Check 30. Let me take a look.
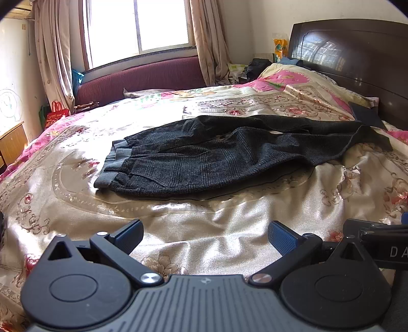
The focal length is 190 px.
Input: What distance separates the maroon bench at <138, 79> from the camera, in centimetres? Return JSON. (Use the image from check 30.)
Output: {"result_cm": 189.2}
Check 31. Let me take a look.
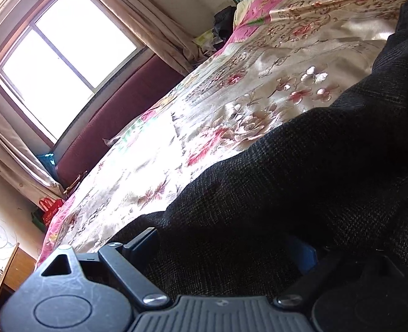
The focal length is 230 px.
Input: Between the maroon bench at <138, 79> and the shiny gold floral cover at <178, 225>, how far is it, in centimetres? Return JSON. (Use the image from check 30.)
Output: {"result_cm": 216.6}
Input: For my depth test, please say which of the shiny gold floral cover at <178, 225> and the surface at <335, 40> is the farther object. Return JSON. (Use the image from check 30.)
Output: {"result": "surface at <335, 40>"}
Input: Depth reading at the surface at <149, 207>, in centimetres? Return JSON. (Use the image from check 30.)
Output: {"result_cm": 28.5}
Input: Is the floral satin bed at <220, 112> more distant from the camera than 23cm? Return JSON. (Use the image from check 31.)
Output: {"result": true}
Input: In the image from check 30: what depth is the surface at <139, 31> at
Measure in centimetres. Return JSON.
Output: {"result_cm": 176.5}
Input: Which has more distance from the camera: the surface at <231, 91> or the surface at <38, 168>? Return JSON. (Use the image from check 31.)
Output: {"result": "surface at <38, 168>"}
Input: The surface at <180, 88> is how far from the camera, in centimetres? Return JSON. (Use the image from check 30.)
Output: {"result_cm": 203.7}
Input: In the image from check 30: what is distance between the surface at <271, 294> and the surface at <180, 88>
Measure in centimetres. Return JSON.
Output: {"result_cm": 228.1}
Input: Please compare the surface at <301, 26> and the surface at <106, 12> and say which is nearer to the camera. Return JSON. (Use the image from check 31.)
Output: {"result": "surface at <301, 26>"}
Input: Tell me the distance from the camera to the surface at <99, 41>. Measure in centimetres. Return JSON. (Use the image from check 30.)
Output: {"result_cm": 168.6}
